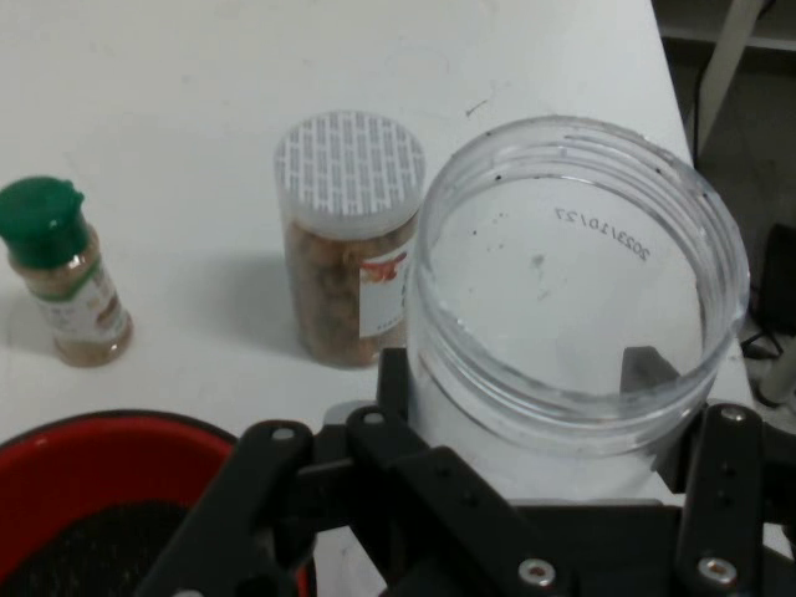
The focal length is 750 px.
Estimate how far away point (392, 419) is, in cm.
14.4
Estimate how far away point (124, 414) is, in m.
0.30
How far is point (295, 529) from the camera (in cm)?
13.7
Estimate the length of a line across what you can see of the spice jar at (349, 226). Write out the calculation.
Physical size ≈ 12.8 cm
Opposite edges: (349, 112), (349, 365)
Apparent size = 365 − 112 = 253 px
